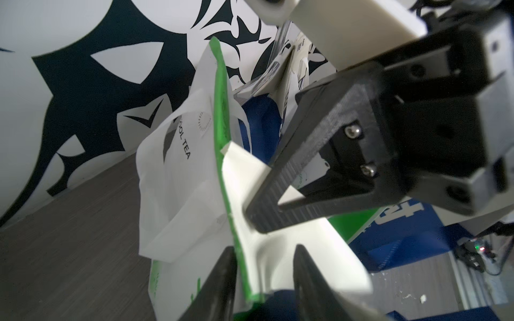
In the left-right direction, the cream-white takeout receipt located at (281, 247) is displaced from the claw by 1 cm to the right.
